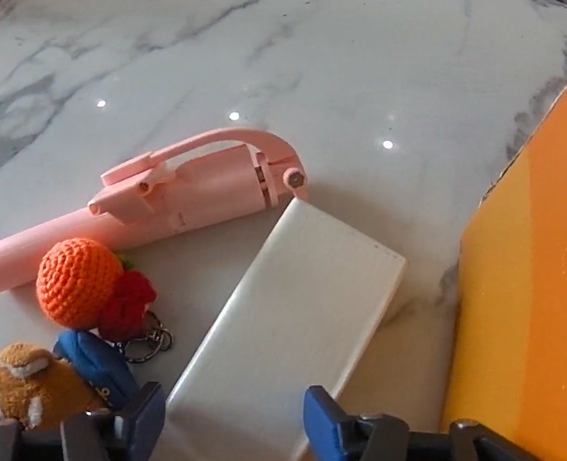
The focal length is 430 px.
the pink stick located at [150, 207] observed depth - 18 cm
depth at the point at [446, 235] - 22 cm
dist the pink stick located at [150, 207] to the orange box located at [529, 306] - 15 cm
depth gap the point at [440, 91] vs the point at [112, 437] - 17 cm
sensor-to-orange box located at [529, 306] distance - 12 cm
